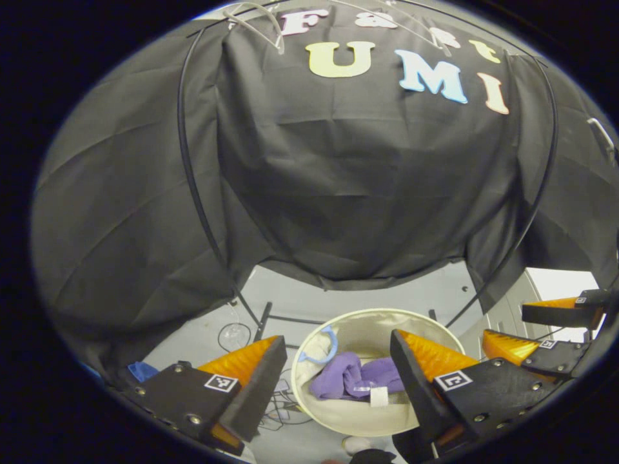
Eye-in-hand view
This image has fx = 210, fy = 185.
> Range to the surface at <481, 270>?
It's 115.8 centimetres away.
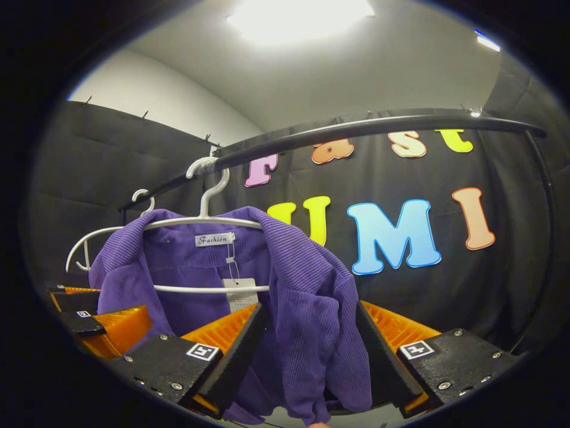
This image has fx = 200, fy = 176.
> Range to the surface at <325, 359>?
It's 19.0 centimetres away.
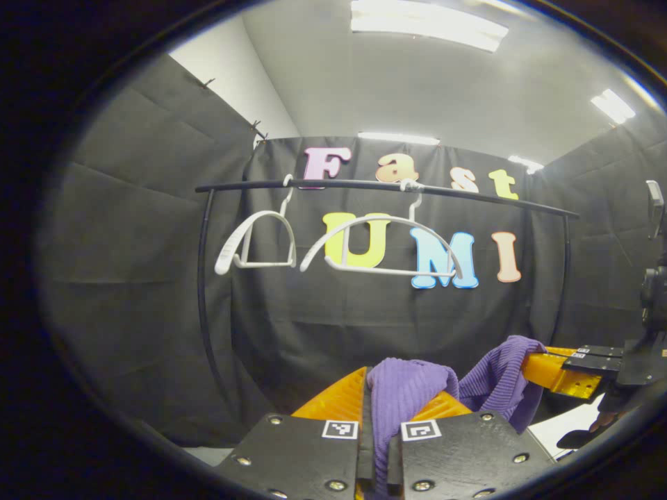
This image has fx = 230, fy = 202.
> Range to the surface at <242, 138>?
It's 113.9 centimetres away.
